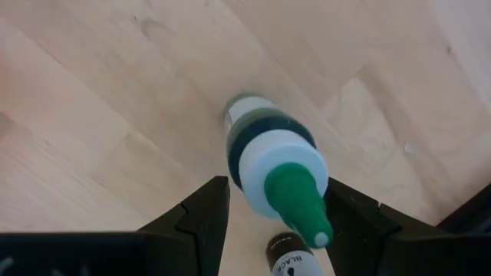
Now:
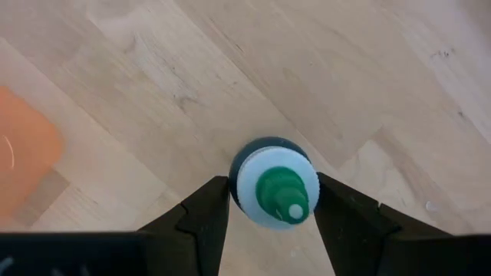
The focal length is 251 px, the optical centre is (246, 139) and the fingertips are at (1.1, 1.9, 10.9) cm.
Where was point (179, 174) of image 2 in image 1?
[147, 114]
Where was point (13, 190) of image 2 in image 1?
out of view
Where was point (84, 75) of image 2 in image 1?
out of view
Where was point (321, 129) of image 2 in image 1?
[304, 65]
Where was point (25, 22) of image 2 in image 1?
out of view
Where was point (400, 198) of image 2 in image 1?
[381, 140]
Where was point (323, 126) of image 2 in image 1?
[307, 60]
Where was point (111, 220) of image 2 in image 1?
[72, 164]
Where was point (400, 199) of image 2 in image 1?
[381, 141]
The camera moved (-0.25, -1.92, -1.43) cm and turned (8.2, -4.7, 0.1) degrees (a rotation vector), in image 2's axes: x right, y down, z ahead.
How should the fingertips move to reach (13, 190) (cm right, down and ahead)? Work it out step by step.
Match in image 1: out of view, so can't triangulate
Estimated depth ≈ 17.5 cm
Right of the camera ≈ -16.5 cm
Down from the camera ≈ 3.6 cm
From the fingertips = (right, down, depth) − fingertips = (-16.5, 3.6, 17.5) − (1.1, 1.9, 10.9) = (-17.6, 1.7, 6.6) cm
Is that point where the fingertips would close? no
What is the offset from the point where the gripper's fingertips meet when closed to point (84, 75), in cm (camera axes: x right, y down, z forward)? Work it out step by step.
Match in image 1: out of view, so can't triangulate
Estimated depth ≈ 16.7 cm
Right of the camera = (x − centre x) × depth / focal length = (84 − 246) × 16.7 / 251 = -10.8 cm
Down from the camera = (y − centre y) × depth / focal length = (75 − 139) × 16.7 / 251 = -4.3 cm
From the fingertips = (right, down, depth) − fingertips = (-10.8, -4.3, 16.7) − (1.1, 1.9, 10.9) = (-11.9, -6.2, 5.8) cm
Is that point where the fingertips would close? no
